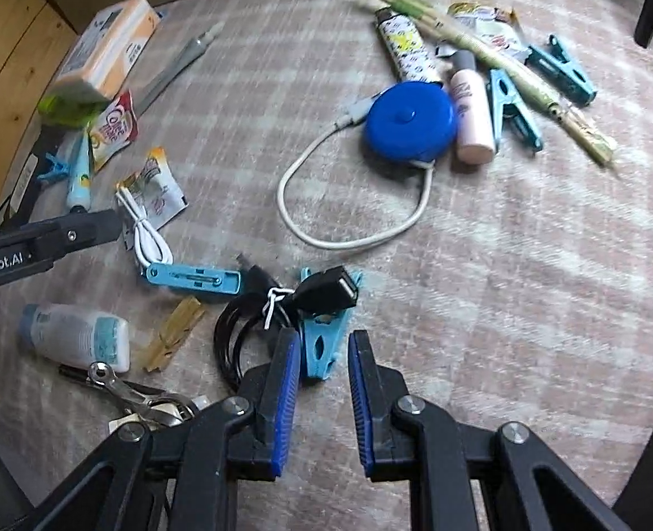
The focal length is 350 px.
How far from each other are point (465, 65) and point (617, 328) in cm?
16.9

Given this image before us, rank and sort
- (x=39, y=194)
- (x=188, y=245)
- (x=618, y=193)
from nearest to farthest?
(x=618, y=193), (x=188, y=245), (x=39, y=194)

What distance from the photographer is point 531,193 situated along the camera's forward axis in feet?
0.514

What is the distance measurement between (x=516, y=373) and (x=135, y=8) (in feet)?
1.367

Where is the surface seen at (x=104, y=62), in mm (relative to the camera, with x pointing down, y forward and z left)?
(-181, 228, 203)

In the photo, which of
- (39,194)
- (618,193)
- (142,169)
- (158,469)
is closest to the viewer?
(158,469)

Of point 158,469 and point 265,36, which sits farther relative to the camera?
point 265,36

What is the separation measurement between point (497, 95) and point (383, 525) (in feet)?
0.791

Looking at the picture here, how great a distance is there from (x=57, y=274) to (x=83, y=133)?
0.136m

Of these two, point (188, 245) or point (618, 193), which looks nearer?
point (618, 193)

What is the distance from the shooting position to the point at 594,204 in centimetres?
14.6

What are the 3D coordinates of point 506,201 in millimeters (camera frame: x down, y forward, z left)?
(-32, 161, -93)

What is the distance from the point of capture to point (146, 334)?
0.206 m

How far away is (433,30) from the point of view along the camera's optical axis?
0.180 metres

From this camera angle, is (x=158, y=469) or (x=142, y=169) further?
(x=142, y=169)

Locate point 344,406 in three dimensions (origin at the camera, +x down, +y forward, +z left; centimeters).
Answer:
(7.1, 16.6, -0.9)

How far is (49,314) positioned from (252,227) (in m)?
0.183

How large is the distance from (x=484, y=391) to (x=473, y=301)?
45 mm

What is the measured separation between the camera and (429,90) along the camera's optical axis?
0.525ft

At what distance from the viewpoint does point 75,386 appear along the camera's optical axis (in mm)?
219

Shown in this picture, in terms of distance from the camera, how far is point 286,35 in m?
0.221

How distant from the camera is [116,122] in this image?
250mm

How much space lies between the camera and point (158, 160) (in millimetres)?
216
